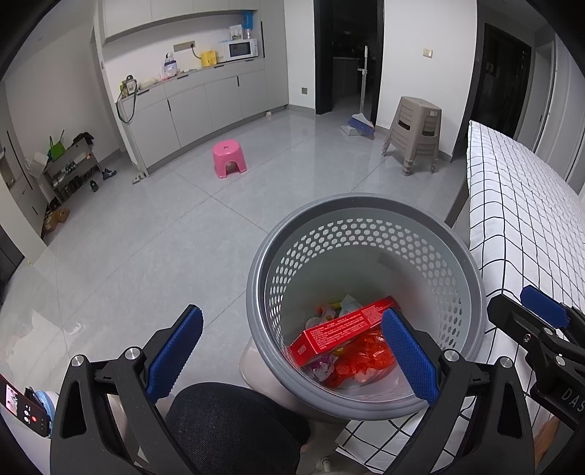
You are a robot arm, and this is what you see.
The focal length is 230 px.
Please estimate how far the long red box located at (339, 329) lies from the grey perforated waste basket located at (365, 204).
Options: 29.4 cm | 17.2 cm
17.2 cm
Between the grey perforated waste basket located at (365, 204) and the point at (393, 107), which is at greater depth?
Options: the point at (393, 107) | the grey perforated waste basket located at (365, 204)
the point at (393, 107)
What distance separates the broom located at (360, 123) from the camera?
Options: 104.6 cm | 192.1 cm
192.1 cm
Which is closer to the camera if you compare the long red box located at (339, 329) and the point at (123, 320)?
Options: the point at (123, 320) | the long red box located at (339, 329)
the long red box located at (339, 329)
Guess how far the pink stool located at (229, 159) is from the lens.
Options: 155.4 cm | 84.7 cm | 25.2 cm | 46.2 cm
155.4 cm
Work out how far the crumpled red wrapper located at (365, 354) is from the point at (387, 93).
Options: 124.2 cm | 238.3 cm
238.3 cm
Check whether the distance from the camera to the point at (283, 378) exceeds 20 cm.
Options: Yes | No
No
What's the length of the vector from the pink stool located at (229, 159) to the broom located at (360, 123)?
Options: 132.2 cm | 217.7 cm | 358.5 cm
132.2 cm
